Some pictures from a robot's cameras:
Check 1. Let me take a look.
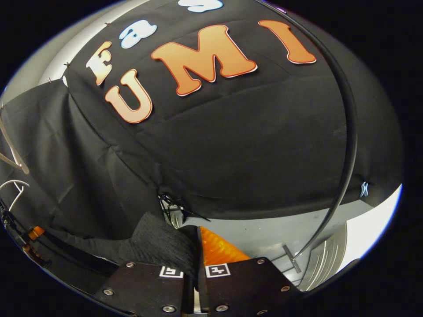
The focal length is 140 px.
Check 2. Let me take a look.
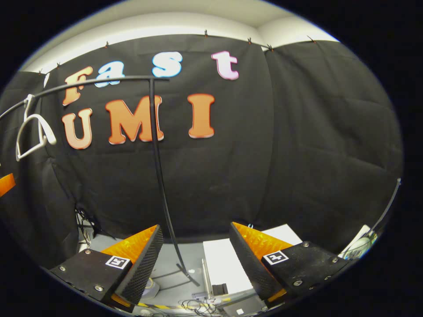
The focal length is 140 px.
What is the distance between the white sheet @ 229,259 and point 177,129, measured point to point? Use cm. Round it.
I get 92 cm.
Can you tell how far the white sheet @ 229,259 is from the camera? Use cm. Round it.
It's 52 cm away.
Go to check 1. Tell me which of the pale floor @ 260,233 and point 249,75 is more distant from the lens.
Probably the pale floor @ 260,233.
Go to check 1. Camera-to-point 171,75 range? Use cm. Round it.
Somewhere near 52 cm.
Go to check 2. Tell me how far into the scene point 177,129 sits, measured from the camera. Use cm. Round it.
I'd estimate 87 cm.
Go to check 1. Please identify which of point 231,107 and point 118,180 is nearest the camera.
The closer one is point 231,107.
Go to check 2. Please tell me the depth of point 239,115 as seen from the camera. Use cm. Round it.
Around 94 cm.
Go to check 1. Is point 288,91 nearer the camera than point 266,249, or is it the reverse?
The nearer one is point 288,91.
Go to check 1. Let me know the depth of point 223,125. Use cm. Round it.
The depth is 65 cm.
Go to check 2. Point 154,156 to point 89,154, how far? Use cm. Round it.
roughly 77 cm
